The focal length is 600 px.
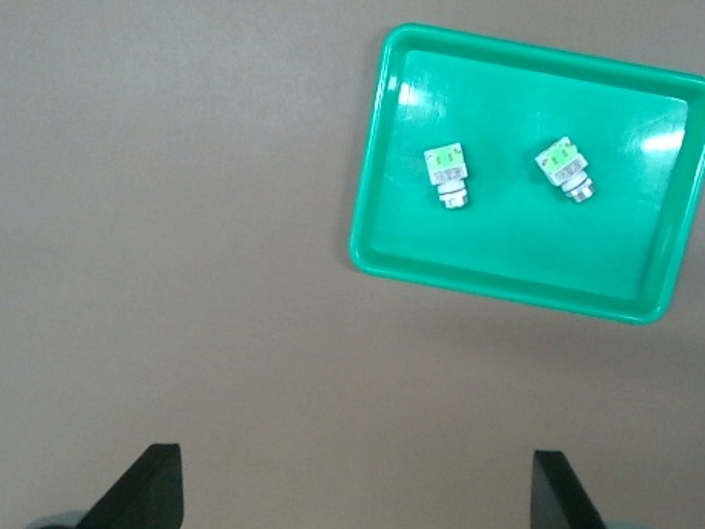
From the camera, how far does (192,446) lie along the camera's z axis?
0.714 metres

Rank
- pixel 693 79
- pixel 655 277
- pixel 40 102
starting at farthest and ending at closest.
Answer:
pixel 40 102 > pixel 655 277 > pixel 693 79

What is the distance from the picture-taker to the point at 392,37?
22.65 inches

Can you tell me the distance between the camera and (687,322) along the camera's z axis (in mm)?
618

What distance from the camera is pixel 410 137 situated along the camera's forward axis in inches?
24.15

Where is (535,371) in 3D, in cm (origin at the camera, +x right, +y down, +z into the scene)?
(20.3, 11.9, 64.9)

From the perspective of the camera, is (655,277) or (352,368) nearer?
(655,277)

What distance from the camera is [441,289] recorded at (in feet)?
2.110

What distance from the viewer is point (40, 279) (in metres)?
0.692

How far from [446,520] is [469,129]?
1.477 feet

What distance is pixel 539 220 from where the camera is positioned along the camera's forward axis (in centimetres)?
61.4

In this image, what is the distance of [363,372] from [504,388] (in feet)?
0.522

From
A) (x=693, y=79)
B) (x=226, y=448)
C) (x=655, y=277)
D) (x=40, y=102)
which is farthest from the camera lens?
(x=226, y=448)

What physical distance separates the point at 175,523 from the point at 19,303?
2.114 ft

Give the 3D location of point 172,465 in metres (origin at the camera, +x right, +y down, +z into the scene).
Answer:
(-0.044, 0.049, 0.150)

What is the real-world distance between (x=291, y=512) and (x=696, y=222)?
56.4 centimetres

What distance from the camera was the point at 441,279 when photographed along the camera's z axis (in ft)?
2.031

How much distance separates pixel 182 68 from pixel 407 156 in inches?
9.89

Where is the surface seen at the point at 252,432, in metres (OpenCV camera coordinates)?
(-0.115, 0.195, 0.701)

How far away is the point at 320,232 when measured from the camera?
0.646 meters

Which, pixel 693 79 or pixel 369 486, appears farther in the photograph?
pixel 369 486

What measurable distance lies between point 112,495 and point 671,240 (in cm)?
59.7

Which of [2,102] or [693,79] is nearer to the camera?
[693,79]
